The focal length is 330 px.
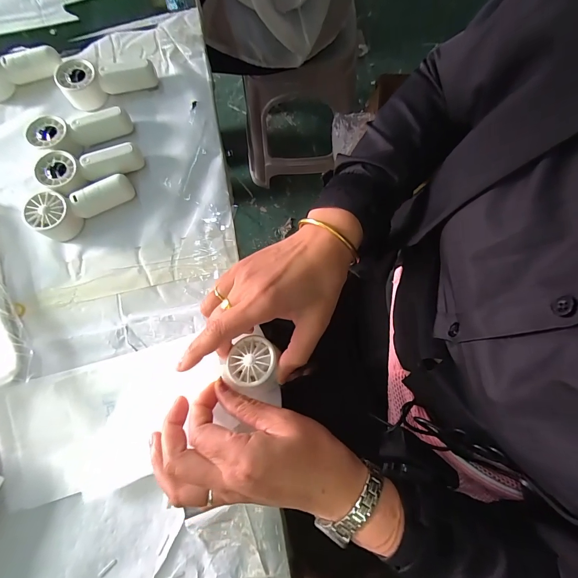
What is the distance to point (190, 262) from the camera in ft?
1.215

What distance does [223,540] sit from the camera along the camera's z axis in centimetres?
30.7

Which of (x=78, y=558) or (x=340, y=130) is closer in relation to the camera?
(x=78, y=558)

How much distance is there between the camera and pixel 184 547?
1.005 feet

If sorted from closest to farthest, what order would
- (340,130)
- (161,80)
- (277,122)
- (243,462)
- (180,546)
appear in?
1. (243,462)
2. (180,546)
3. (161,80)
4. (340,130)
5. (277,122)

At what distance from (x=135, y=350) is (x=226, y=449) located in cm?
17.4

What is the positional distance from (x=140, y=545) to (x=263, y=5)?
767 mm

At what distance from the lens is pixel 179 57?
0.432 meters

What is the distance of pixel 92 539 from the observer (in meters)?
0.310

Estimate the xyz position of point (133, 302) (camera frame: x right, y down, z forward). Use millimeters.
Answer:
(-170, 15, 360)

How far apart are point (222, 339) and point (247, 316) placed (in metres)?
0.027

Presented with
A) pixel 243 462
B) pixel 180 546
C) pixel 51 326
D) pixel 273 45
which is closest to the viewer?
pixel 243 462

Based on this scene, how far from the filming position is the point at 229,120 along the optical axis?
4.194ft

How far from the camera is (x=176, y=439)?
249mm

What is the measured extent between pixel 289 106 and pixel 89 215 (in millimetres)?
1074

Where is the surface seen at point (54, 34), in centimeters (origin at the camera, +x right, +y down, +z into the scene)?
(-32.0, -34.7, 45.0)

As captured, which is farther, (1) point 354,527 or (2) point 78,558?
(2) point 78,558

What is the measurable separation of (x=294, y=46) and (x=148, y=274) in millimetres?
538

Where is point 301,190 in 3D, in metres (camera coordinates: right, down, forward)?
(0.046, -0.352, 1.179)

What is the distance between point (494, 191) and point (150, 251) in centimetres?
33.1

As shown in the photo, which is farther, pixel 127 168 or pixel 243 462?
pixel 127 168

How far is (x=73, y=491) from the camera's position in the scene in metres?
0.317

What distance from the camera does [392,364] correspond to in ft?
1.208
